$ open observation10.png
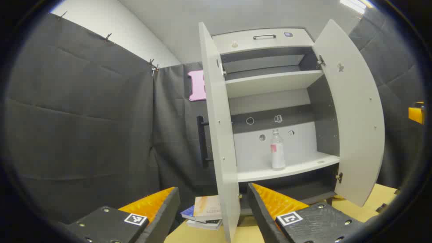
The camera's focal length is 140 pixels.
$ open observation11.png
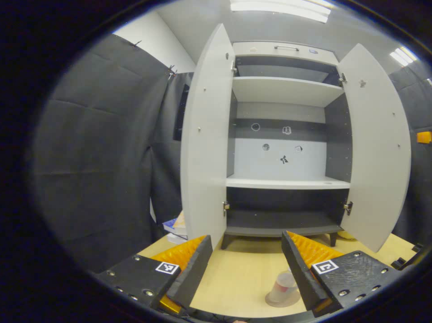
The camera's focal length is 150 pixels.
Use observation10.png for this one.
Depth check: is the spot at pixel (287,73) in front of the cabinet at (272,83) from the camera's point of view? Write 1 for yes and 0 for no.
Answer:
1
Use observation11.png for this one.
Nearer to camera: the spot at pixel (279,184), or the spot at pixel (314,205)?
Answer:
Should be the spot at pixel (279,184).
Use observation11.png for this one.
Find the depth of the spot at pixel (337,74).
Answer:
Its depth is about 14.4 in.
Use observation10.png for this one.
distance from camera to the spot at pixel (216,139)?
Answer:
That's 11.9 in.
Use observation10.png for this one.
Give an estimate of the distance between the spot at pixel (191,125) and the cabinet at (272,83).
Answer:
It comes to 27.3 in.
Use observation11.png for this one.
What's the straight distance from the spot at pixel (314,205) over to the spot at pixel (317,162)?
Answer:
Around 10.5 in, point to point.
